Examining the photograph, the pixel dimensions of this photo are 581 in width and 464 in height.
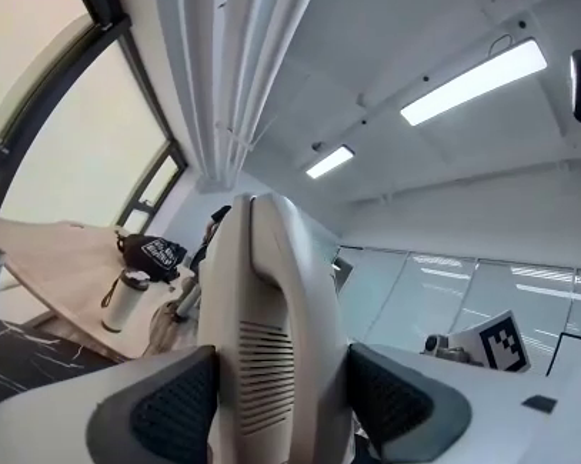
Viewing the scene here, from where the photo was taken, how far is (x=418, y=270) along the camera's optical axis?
2.76 meters

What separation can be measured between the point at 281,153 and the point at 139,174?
3087mm

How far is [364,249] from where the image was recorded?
413.5 cm

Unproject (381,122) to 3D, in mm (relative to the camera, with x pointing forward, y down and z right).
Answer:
(2595, -1472, 1216)

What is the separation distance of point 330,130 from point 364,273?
8.202 feet

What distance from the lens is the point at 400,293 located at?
9.282ft

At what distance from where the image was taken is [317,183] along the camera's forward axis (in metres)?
4.79

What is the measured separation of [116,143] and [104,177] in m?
0.33

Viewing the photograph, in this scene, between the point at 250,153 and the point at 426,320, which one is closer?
the point at 426,320

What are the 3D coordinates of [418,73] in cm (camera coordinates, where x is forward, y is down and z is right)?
(166.7, -155.4, 125.1)

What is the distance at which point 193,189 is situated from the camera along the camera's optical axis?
3330 mm

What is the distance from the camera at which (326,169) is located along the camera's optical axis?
10.941 ft

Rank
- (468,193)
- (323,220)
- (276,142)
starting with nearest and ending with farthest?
(468,193) → (276,142) → (323,220)

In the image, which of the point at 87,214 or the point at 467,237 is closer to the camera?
the point at 87,214

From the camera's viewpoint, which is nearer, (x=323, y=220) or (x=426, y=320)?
(x=426, y=320)

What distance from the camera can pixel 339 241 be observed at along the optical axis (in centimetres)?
493.2

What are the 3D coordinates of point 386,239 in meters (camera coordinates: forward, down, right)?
(3.670, 0.120, 1.709)

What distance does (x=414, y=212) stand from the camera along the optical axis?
11.063 ft

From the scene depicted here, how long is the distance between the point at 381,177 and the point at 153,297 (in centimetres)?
382.8

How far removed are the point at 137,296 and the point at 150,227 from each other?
9.934 ft

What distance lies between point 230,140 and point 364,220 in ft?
11.10

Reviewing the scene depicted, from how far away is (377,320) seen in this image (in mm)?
2889

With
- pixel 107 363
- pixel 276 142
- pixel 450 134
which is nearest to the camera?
pixel 107 363
